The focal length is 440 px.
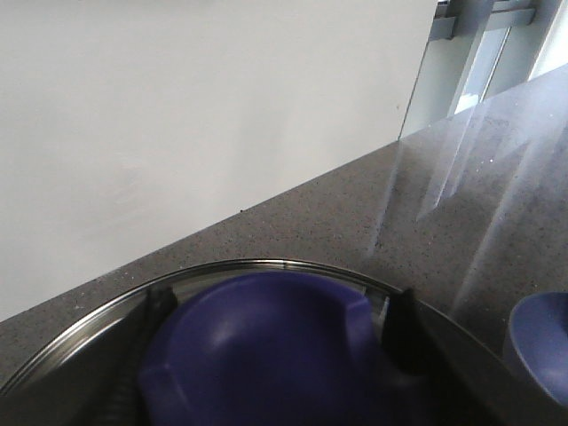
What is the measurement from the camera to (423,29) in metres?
0.61

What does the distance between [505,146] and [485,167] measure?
0.11 m

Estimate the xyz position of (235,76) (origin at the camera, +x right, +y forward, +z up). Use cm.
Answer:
(-4.4, 39.7, 10.7)

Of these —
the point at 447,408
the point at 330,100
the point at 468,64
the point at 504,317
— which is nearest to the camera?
the point at 447,408

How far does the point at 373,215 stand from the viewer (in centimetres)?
52.6

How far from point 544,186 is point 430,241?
27.2 centimetres

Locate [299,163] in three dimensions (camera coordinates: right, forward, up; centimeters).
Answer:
(1.8, 53.7, 3.9)

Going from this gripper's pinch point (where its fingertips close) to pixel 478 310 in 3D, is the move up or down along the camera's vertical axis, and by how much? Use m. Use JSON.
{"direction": "down", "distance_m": 0.075}

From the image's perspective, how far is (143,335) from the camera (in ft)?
0.28

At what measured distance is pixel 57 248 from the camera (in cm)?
34.5

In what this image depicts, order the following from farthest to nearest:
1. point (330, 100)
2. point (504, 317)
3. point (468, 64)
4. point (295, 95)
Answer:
1. point (468, 64)
2. point (330, 100)
3. point (295, 95)
4. point (504, 317)

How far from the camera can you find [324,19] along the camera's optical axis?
45.0 centimetres

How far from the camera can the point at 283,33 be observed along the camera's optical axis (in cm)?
41.7

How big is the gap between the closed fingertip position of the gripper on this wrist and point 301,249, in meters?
0.34

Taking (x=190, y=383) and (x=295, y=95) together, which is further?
(x=295, y=95)

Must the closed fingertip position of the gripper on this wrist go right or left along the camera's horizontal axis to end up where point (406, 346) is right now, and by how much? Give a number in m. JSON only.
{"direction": "right", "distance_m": 0.028}

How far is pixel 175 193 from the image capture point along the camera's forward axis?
1.340ft

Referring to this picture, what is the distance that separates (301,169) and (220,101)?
17.8 cm

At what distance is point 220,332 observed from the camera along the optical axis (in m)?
0.10

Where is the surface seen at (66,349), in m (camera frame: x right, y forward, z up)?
(-0.071, 0.143, -0.050)

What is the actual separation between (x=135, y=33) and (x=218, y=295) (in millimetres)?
268

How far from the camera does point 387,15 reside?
0.53 metres

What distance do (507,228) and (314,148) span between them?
25.5cm

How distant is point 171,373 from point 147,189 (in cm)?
32.0

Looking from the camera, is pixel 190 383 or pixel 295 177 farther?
pixel 295 177

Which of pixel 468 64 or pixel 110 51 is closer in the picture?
pixel 110 51

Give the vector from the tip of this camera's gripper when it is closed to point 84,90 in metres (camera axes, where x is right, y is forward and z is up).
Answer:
(-0.137, 0.187, 0.105)
